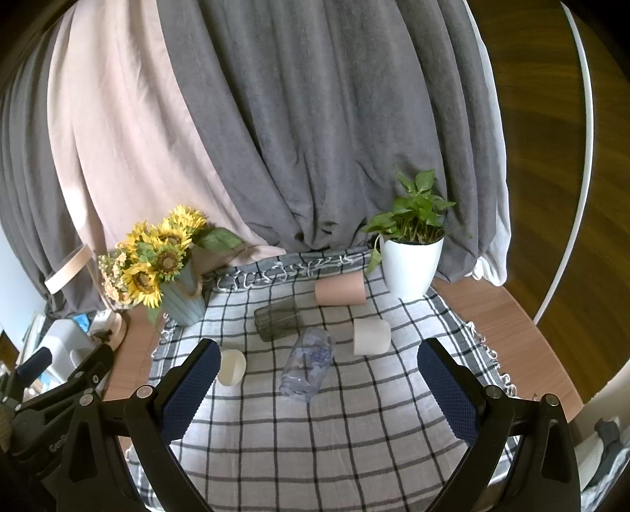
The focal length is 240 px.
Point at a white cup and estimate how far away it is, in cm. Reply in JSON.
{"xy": [371, 336], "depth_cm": 39.8}
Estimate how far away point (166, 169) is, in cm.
45.3
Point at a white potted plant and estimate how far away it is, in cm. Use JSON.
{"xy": [414, 252], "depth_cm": 43.8}
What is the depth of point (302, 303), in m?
0.567
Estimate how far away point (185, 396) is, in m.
0.072
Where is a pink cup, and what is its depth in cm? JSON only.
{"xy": [340, 289], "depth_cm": 51.4}
